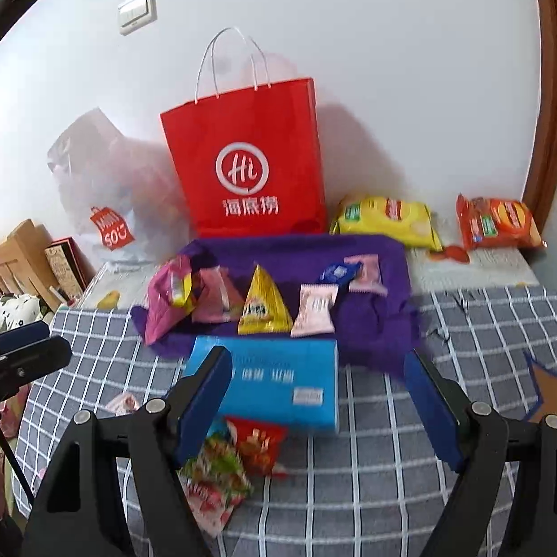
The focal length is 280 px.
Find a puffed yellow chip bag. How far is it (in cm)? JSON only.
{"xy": [265, 313], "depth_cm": 33.9}
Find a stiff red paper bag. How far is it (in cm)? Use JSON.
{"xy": [245, 148], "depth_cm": 35.4}
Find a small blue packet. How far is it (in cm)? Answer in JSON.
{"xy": [338, 274], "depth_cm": 37.6}
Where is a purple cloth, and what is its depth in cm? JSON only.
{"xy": [375, 329], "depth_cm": 32.9}
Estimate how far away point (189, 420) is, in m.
0.068
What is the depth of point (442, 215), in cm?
53.7
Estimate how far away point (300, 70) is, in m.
0.370
